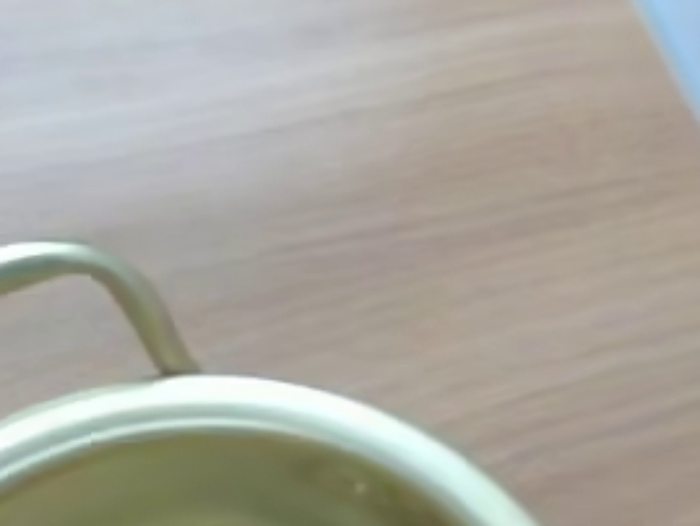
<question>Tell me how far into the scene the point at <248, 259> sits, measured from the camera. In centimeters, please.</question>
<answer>30.2 cm</answer>
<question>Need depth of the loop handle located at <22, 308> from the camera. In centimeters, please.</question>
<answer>28.9 cm</answer>
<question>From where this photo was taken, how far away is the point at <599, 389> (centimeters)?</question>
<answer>28.8 cm</answer>
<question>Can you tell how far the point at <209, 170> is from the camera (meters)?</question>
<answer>0.318 m</answer>
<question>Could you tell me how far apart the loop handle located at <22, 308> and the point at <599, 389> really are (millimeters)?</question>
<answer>165 mm</answer>
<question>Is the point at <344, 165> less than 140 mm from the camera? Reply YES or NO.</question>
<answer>NO</answer>
